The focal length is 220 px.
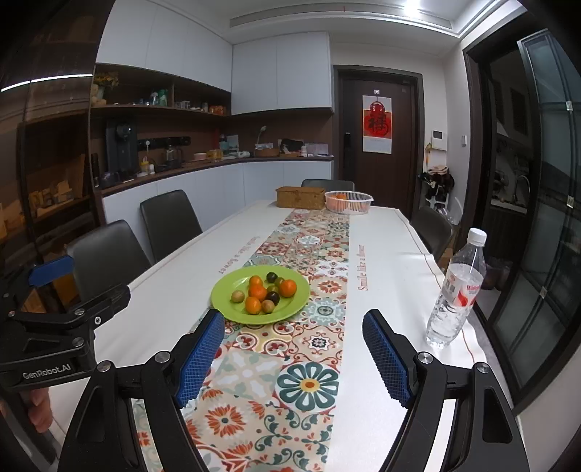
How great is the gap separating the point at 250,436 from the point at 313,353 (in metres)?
0.178

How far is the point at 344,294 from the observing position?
0.504m

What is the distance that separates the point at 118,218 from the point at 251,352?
3.379ft

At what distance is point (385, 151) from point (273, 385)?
8.292 feet

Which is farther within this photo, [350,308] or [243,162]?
[243,162]

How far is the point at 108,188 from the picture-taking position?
802mm

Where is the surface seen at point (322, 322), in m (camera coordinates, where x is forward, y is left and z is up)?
(0.420, -0.055, -0.142)

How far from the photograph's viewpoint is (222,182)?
1813mm

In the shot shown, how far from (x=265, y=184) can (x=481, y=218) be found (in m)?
2.116

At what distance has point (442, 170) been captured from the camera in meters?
1.768

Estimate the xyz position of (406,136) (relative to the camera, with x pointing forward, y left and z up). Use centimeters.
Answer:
(204.4, -125.8, 127.4)

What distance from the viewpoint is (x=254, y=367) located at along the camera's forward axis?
323 mm

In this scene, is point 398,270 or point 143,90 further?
point 143,90

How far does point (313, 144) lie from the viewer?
2134mm

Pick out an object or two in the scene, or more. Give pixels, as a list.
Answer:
- water bottle (456,291)

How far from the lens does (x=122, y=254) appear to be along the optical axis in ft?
2.599

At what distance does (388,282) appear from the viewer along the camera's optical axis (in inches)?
21.26

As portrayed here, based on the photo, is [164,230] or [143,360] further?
[164,230]
